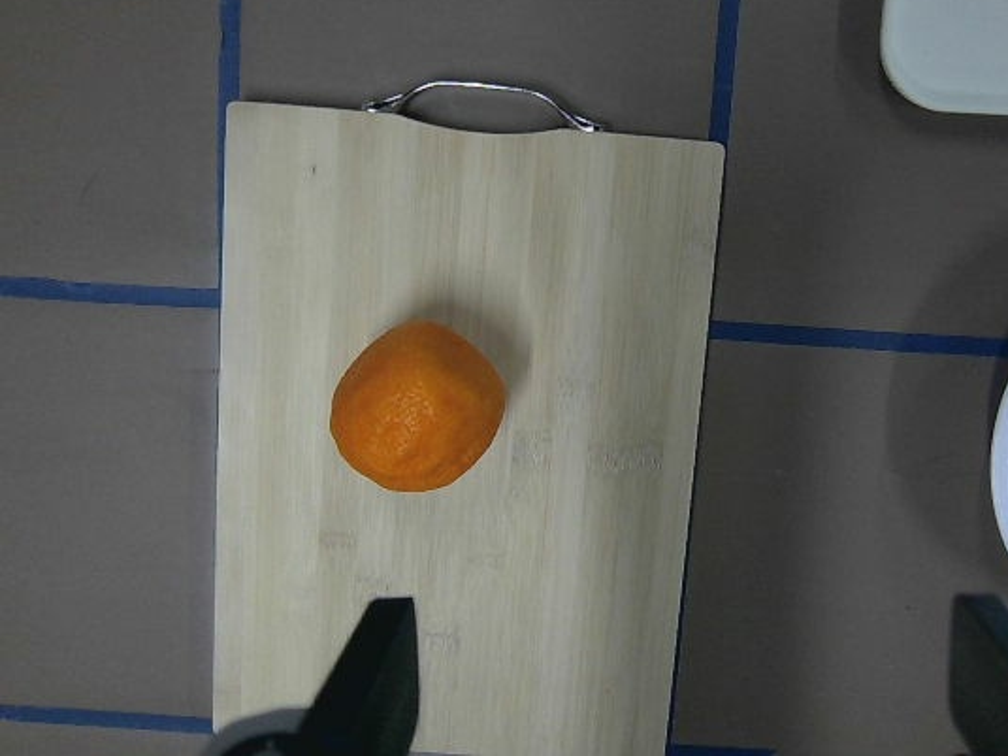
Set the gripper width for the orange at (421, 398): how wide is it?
roughly 7.3cm
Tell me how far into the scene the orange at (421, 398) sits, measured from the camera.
roughly 37.7cm
